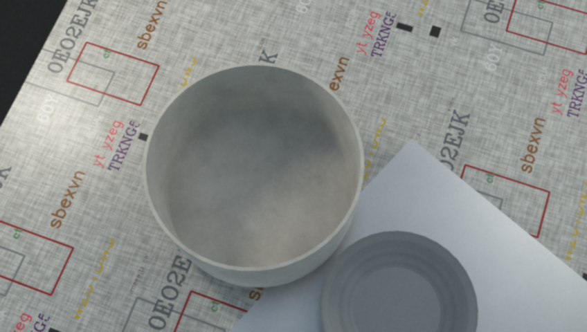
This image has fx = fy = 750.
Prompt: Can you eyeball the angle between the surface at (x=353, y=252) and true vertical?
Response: 59 deg

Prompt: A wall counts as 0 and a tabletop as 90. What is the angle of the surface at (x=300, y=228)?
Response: 90 deg

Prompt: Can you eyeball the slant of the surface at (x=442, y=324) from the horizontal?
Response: 25 deg

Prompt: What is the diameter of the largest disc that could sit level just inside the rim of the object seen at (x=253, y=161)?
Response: 21 centimeters

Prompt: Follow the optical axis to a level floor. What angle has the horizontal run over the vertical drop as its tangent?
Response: 20 deg

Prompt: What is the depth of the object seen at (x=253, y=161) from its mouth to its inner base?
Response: 11 centimeters

